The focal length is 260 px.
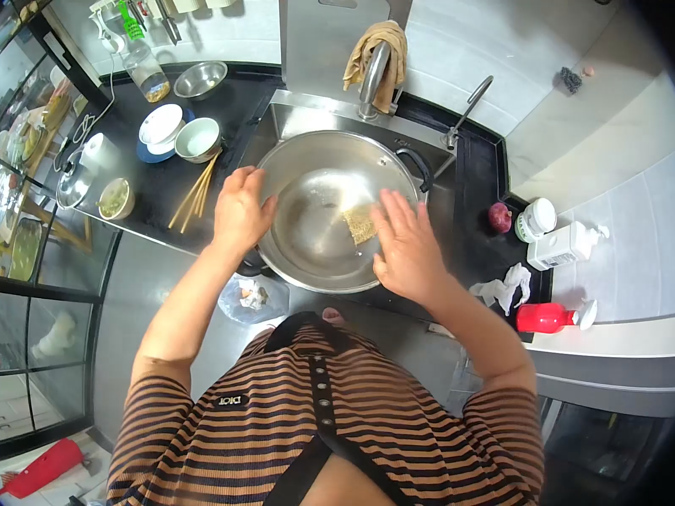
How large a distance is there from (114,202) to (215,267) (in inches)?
18.95

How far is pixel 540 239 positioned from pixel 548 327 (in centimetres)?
24.0

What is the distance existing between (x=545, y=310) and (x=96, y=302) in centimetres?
201.4

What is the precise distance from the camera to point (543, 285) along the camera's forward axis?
585 mm

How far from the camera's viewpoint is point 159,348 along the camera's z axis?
236 millimetres

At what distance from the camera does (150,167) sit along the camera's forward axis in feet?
1.799

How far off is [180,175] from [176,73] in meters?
0.437

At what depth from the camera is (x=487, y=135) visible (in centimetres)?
64.8

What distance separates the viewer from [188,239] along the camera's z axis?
21.45 inches

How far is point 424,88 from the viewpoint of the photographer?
59.2cm

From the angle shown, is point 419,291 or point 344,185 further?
point 344,185

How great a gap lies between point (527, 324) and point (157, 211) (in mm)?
974

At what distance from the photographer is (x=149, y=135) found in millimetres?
531

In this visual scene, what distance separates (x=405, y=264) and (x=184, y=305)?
10.67 inches

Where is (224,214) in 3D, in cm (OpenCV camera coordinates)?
(-14.0, -4.8, 30.2)

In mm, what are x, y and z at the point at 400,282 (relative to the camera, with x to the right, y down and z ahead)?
(80, 37, 321)

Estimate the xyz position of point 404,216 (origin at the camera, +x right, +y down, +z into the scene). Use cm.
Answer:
(9.1, -4.9, 34.3)

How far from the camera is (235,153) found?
0.580 m

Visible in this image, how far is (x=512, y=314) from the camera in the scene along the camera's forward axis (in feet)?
1.883
